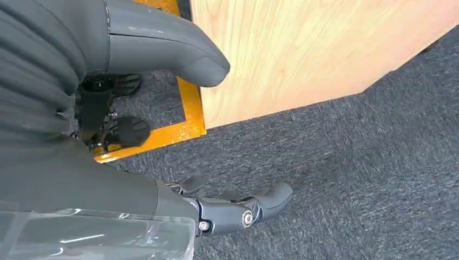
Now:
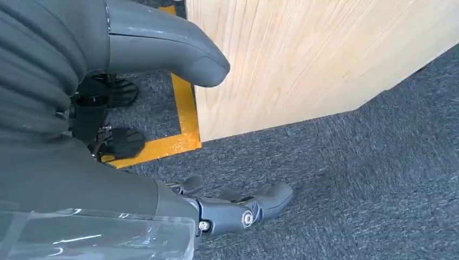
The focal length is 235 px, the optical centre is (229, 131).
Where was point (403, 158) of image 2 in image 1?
[409, 141]
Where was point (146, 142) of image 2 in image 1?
[152, 131]
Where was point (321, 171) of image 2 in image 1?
[326, 155]
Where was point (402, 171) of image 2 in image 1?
[409, 153]
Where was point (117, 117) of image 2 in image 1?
[122, 106]
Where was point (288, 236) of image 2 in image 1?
[295, 219]
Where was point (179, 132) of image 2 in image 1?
[183, 120]
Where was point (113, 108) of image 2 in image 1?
[117, 97]
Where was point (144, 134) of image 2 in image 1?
[149, 123]
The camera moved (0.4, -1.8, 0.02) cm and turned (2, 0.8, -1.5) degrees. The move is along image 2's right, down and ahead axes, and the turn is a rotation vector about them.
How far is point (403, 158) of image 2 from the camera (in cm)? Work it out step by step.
Match in image 1: (409, 141)
Lens distortion: small
Corrected for the turn = (409, 141) rotated by (-2, -0.8, 1.5) degrees = (404, 154)
Disparity in y = 154 - 158 = -4 px, too small to triangulate
Depth by eye: about 80.0 cm
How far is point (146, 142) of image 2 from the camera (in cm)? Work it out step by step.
Match in image 1: (152, 131)
Lens distortion: small
Corrected for the turn = (152, 131) rotated by (-2, -0.8, 1.5) degrees = (148, 137)
Disparity in y = 137 - 142 = -5 px, too small to triangulate
Depth by eye: about 75.6 cm
